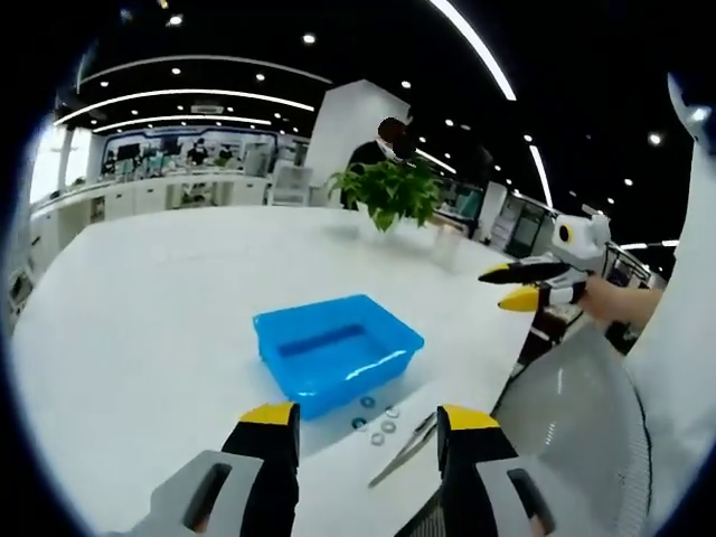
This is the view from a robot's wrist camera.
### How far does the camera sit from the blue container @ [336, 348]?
Its depth is about 30.0 cm.

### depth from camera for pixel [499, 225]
Pixel [499, 225] sits about 476.9 cm away.

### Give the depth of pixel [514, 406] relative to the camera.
Depth: 25.9 cm.

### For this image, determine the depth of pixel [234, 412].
It's 17.8 cm away.

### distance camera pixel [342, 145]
It's about 257.4 cm away.

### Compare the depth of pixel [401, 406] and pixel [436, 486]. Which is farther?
Pixel [401, 406] is further away.

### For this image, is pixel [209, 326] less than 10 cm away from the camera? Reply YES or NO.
NO

